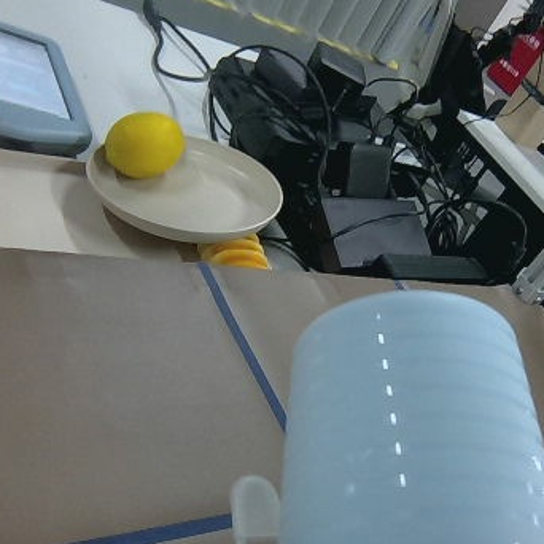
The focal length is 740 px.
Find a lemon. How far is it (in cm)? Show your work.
Pixel: (143, 143)
Endpoints: (105, 144), (185, 144)
Size in pixels = 185 - 105 = 80 px
Physical size ~ 7.9 cm
Distance = focal length * physical size / size in pixels = 740 * 7.9 / 80 = 73.1 cm
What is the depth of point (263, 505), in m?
0.263
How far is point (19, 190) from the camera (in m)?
0.685
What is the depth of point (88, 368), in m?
0.481
